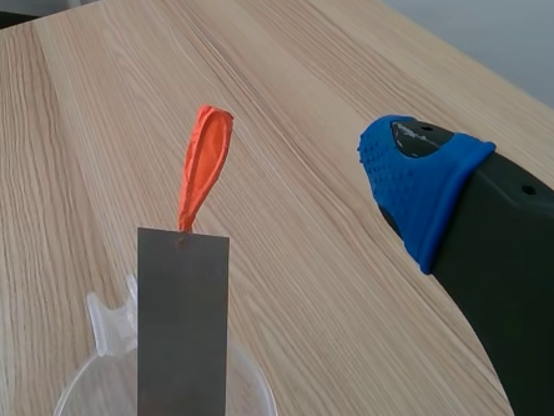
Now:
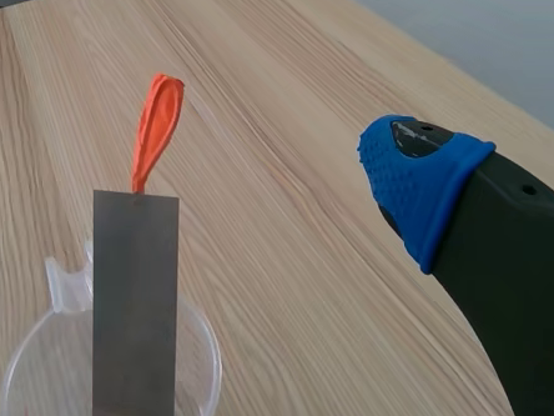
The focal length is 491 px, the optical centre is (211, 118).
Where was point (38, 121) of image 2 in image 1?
[70, 139]
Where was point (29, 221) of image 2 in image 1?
[64, 245]
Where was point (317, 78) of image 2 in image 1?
[355, 91]
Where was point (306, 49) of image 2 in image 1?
[342, 61]
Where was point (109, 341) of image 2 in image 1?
[154, 385]
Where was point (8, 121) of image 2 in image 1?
[40, 139]
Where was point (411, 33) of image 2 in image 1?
[444, 36]
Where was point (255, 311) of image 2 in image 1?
[301, 345]
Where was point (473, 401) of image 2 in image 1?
out of view
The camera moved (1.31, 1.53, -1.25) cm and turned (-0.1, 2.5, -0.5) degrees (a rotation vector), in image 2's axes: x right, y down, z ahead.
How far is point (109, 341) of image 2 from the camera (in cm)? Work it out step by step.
Match in image 1: (154, 385)
Lens distortion: small
With the camera's turn undone = (154, 385) rotated by (0.1, -2.5, 0.5) degrees = (130, 385)
Parallax in y = 385 - 341 = 44 px
Pixels from centre = 385 - 118 = 267 px
Depth = (focal length · move down - pixels from centre · move ahead) / parallax = (491 · 1.53 - 267 · (-1.25)) / 44 = (751.23 - (-333.75)) / 44 = 1084.98 / 44 = 24.7 cm
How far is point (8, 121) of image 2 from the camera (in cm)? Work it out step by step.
Match in image 1: (40, 139)
Lens distortion: small
With the camera's turn undone = (40, 139) rotated by (0.1, -2.5, 0.5) degrees = (15, 137)
Parallax in y = 137 - 121 = 16 px
Pixels from centre = 137 - 118 = 19 px
Depth = (focal length · move down - pixels from centre · move ahead) / parallax = (491 · 1.53 - 19 · (-1.25)) / 16 = (751.23 - (-23.75)) / 16 = 774.98 / 16 = 48.4 cm
